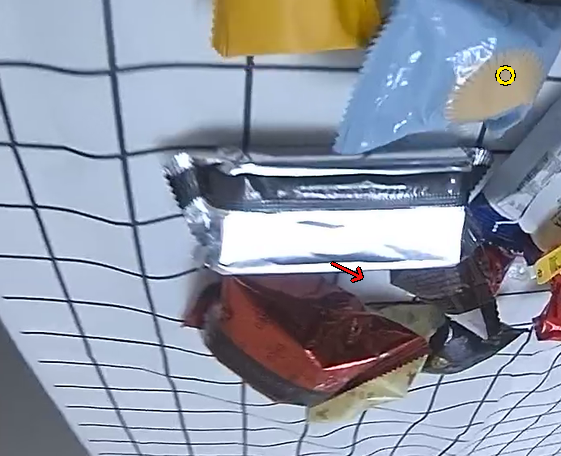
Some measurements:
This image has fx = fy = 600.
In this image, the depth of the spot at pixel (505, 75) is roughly 7 in.
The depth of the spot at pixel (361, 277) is 12 in.
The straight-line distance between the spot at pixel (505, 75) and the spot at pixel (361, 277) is 6 in.
